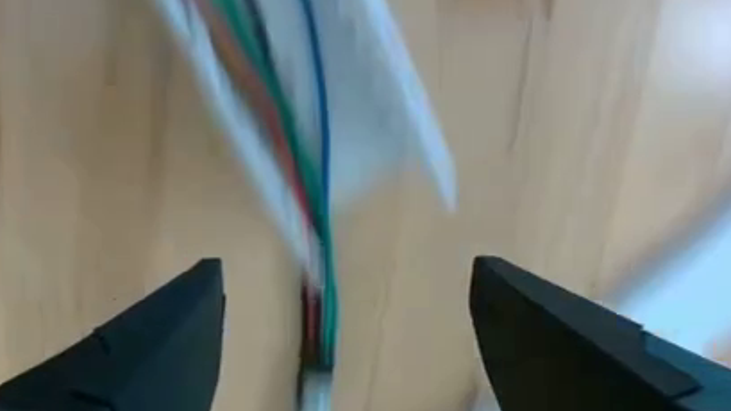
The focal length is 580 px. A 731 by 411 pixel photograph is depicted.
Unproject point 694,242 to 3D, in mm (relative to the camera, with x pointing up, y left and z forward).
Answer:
(-15, -138, 256)

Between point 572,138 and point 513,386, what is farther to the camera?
point 572,138

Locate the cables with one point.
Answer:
(263,104)

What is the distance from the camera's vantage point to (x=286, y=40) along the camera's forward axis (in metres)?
0.176

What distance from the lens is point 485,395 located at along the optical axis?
24.7 centimetres

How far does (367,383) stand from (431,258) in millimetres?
55

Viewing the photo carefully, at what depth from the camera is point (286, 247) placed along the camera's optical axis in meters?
0.197

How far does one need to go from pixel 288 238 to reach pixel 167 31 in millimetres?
77

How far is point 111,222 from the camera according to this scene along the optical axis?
6.87 inches

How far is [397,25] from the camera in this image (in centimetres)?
18.6

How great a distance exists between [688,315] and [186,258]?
218 millimetres

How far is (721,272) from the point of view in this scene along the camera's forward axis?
0.266 m

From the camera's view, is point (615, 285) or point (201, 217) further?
point (615, 285)

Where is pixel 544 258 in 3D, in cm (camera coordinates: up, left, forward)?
(-2.1, -6.9, 23.4)

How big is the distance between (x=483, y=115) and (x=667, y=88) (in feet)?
0.253

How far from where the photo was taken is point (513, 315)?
92 mm

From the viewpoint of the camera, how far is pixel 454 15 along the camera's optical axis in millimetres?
191
